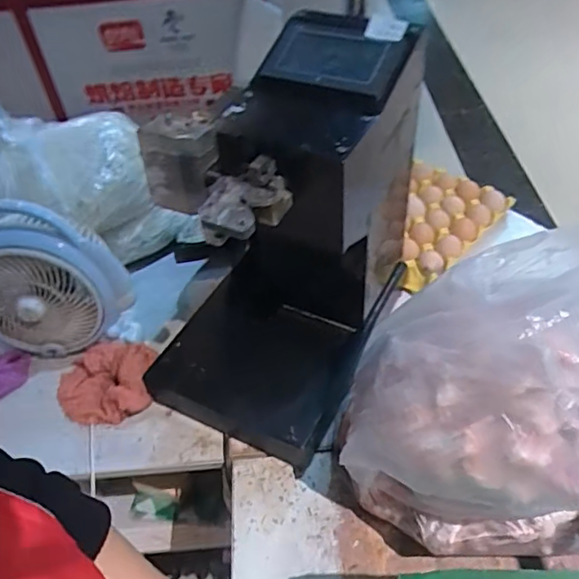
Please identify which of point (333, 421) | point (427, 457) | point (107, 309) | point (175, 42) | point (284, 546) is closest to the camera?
point (427, 457)

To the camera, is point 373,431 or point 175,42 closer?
point 373,431

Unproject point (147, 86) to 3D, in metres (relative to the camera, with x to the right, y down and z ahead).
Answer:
(-0.656, -0.934, 2.639)

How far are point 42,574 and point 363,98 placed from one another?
1.611ft

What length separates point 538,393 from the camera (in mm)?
464

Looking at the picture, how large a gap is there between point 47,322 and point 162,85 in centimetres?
206.1

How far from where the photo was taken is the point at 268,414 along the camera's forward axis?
0.705 m

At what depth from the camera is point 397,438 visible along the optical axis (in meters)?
0.539

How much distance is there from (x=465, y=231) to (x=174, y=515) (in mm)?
736

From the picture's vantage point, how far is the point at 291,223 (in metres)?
0.627

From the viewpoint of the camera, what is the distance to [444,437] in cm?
50.1

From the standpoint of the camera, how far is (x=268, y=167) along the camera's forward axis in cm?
54.9

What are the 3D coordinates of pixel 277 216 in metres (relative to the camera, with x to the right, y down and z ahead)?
(-0.012, -0.071, 0.548)

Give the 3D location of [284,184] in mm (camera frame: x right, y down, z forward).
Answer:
(-5, -106, 572)

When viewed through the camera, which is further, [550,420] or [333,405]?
[333,405]

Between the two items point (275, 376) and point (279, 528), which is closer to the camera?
point (279, 528)

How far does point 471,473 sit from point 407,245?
472 millimetres

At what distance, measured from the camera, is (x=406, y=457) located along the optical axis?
21.09 inches

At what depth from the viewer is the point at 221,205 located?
532 mm

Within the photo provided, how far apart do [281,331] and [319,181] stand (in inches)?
12.44

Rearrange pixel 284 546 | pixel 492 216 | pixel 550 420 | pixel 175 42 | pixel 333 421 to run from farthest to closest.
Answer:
pixel 175 42, pixel 492 216, pixel 333 421, pixel 284 546, pixel 550 420

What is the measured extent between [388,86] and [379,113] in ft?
0.096

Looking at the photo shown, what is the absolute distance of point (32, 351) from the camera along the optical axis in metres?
0.849
